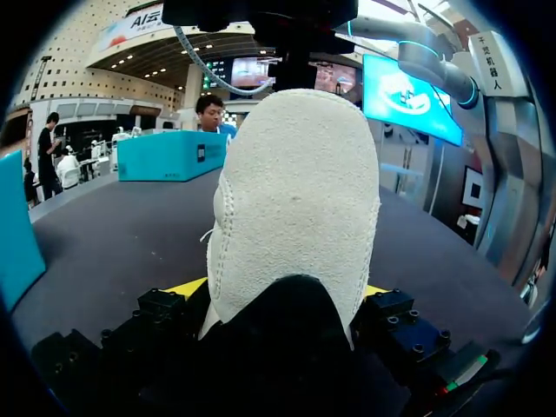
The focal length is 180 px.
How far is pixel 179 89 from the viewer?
529.2 cm

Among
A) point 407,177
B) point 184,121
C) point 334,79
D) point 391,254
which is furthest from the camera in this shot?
point 184,121

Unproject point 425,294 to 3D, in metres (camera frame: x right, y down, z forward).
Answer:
(0.141, 0.078, 0.119)

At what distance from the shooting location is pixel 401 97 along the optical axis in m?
1.05

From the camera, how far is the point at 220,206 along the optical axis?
61 millimetres

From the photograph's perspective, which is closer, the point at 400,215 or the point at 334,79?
the point at 400,215

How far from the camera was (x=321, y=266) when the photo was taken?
60 millimetres

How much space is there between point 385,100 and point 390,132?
305.5 cm

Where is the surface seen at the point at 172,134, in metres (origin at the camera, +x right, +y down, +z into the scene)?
(-0.275, -0.208, 0.397)

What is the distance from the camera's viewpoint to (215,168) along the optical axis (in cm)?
65.6

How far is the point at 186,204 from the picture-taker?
29.3 centimetres

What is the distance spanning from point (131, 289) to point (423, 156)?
12.267ft

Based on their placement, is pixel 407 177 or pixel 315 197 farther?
pixel 407 177

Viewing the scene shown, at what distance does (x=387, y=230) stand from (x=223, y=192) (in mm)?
274

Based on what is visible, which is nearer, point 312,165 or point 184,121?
point 312,165

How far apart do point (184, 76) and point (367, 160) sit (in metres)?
7.68

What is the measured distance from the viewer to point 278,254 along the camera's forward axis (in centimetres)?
6.0

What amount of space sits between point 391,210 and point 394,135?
4.18 meters

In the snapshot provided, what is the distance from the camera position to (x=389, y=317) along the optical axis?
57mm

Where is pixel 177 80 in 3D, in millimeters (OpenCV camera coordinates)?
(-3737, -5001, 4834)

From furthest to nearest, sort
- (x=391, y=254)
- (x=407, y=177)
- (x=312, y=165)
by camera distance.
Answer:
(x=407, y=177) > (x=391, y=254) > (x=312, y=165)

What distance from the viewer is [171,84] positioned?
4.94 metres

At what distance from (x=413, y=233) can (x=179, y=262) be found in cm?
33.9
